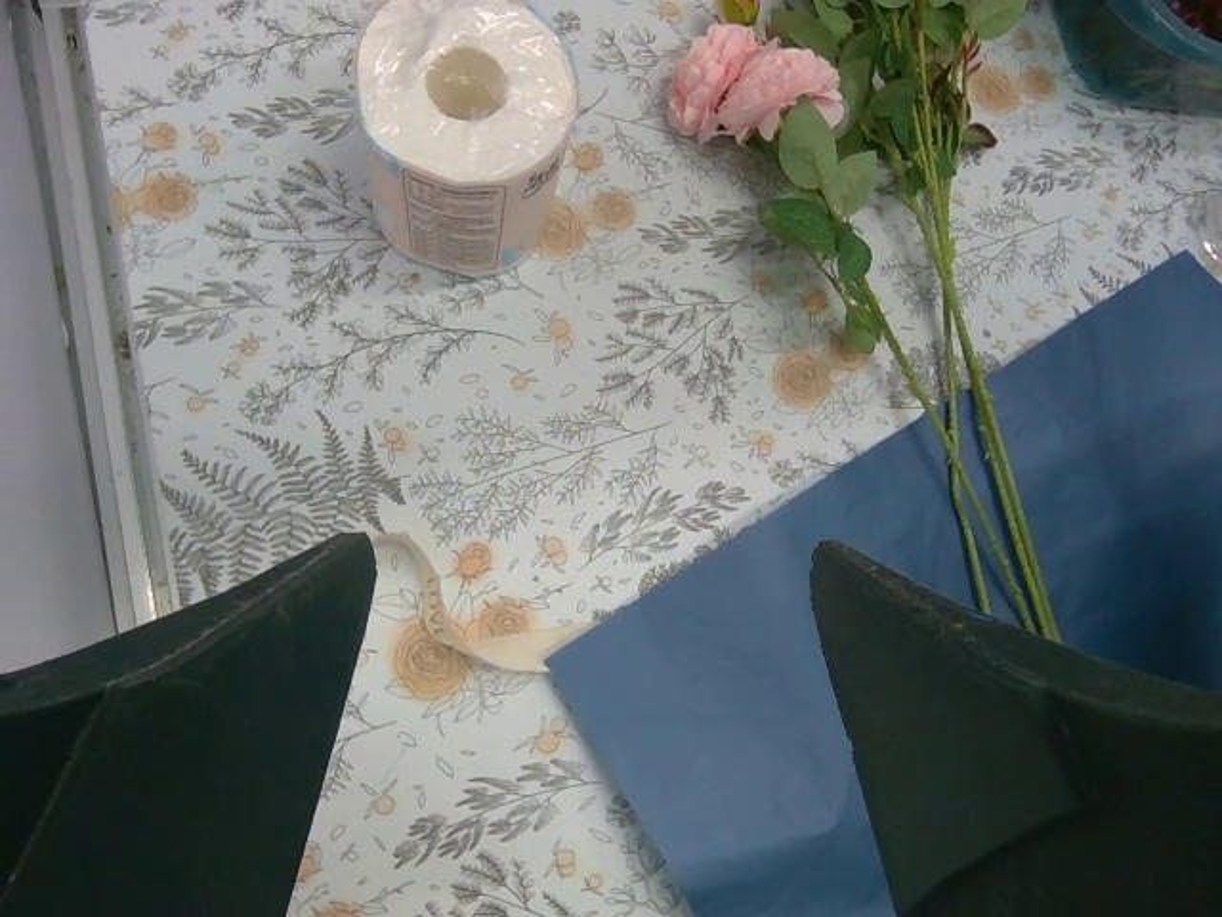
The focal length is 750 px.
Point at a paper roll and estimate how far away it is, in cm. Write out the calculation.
Location: (464, 81)
Edges: (369, 138), (568, 138)
Span in pixels = 568 - 369 = 199 px
True span ~ 9.2 cm
Depth = focal length * true span / span in pixels = 750 * 9.2 / 199 = 34.7 cm
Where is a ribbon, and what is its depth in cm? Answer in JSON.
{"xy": [520, 650], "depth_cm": 41.1}
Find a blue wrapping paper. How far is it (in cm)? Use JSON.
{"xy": [697, 696], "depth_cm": 41.8}
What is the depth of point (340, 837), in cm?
37.9
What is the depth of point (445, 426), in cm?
42.8
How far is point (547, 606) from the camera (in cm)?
42.0
